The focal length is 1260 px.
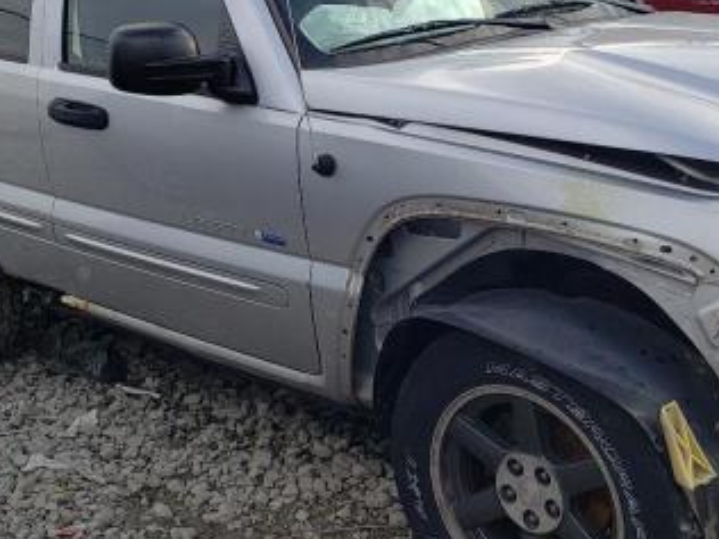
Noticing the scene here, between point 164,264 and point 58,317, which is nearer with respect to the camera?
point 164,264

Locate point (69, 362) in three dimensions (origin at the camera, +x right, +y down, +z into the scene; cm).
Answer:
(-118, 38, 528)

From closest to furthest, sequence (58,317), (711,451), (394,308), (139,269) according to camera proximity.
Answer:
1. (711,451)
2. (394,308)
3. (139,269)
4. (58,317)

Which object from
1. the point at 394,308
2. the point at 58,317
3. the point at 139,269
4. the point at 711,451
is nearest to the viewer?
the point at 711,451

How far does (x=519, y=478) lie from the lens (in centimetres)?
309

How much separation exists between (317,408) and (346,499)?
629mm

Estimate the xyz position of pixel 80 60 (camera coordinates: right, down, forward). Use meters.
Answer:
(-0.90, -0.68, 4.12)

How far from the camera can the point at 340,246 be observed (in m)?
3.35

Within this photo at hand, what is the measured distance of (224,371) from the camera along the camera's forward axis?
484 centimetres

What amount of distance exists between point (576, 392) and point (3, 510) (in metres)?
2.15

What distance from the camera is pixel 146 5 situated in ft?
12.8

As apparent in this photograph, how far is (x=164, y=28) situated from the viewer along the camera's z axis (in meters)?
3.33

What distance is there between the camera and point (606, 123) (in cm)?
282

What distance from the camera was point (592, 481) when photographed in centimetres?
293

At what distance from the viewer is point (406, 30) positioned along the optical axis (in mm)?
3602

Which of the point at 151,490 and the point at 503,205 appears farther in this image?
the point at 151,490

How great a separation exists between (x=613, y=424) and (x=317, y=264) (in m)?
1.01

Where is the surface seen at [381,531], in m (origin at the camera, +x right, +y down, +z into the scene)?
(0.07, 0.78, 3.80)

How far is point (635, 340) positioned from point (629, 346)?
0.11ft

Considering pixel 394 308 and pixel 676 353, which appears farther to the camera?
pixel 394 308

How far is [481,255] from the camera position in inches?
122

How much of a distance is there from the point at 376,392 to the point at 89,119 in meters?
1.34

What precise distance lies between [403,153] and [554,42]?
2.42ft
